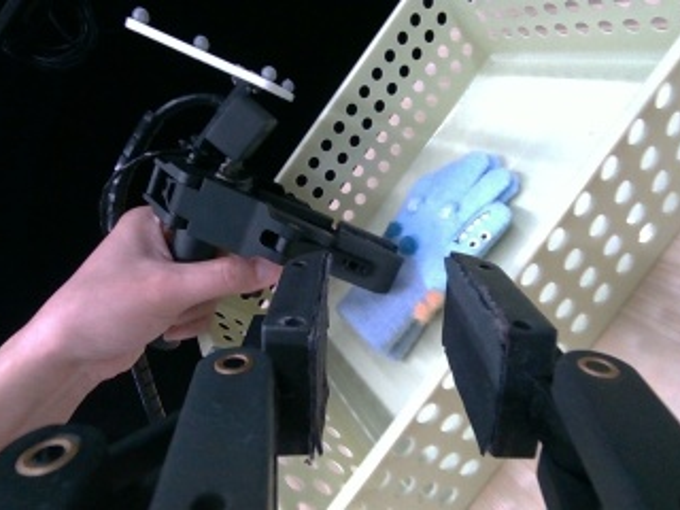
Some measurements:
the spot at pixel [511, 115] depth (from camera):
11.9 inches
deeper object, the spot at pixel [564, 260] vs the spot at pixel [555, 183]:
the spot at pixel [555, 183]
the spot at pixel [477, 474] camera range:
7.6 inches
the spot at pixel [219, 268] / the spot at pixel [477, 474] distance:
6.3 inches
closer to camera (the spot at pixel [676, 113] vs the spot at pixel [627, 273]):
the spot at pixel [676, 113]
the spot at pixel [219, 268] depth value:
9.8 inches
